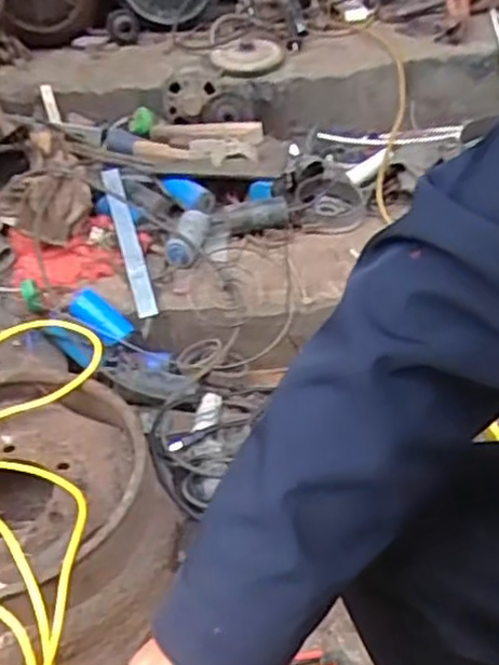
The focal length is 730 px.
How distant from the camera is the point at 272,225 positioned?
51.64 inches

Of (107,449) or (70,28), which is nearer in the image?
(107,449)

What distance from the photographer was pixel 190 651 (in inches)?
12.66

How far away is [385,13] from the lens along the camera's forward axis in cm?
168.8

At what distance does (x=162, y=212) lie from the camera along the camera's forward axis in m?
1.354

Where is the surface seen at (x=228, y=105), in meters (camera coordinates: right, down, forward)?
(-0.041, -0.443, 1.502)

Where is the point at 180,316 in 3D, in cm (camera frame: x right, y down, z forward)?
(-11.3, -2.3, 122.3)

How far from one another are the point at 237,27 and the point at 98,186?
0.546m

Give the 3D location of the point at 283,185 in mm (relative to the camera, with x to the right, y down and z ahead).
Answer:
(60, -257, 1332)

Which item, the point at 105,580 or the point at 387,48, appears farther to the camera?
the point at 387,48

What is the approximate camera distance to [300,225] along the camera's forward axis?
4.327 ft

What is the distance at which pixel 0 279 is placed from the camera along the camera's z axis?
126.8 cm

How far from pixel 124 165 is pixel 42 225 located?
26.2cm

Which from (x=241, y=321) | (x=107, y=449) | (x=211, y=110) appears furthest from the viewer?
(x=211, y=110)

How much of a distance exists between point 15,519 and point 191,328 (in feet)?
1.353

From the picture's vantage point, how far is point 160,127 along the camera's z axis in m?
1.538

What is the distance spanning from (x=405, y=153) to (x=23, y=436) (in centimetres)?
87.3

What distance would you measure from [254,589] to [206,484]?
72.2cm

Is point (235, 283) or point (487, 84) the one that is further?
point (487, 84)

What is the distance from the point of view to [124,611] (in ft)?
2.858

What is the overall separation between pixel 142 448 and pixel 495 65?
1.087 meters

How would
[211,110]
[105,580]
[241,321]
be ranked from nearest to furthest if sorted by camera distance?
[105,580]
[241,321]
[211,110]

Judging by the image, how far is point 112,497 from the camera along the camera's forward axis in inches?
36.26
